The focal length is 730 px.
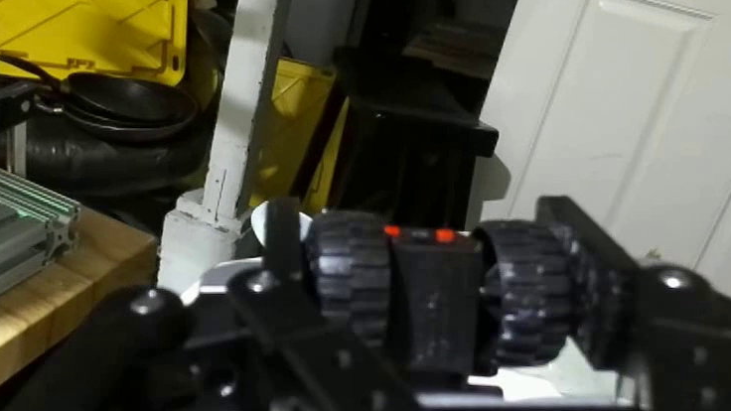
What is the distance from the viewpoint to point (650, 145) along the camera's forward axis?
141.3 cm

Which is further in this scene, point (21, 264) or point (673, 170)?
point (673, 170)

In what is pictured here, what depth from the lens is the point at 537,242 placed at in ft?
0.505

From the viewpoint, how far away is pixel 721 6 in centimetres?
132.8

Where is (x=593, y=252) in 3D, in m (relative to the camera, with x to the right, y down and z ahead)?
(0.042, 0.009, 0.144)

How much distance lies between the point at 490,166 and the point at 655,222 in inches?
13.25

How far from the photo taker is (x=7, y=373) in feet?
1.386

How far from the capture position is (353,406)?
0.291 feet

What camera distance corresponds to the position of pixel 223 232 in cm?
187.5

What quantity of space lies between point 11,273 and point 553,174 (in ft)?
4.041

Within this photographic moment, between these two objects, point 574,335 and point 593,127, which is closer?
point 574,335

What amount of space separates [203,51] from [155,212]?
0.463 metres

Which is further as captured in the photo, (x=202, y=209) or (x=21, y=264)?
(x=202, y=209)

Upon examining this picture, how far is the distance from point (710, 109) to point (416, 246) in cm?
136.3

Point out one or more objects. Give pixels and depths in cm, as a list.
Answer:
- black toy car [435, 308]: 14.8 cm

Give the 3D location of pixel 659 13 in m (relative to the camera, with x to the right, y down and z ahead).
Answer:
(0.531, -0.352, 1.368)

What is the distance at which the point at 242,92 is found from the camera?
1.728 m

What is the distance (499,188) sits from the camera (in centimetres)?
159.2
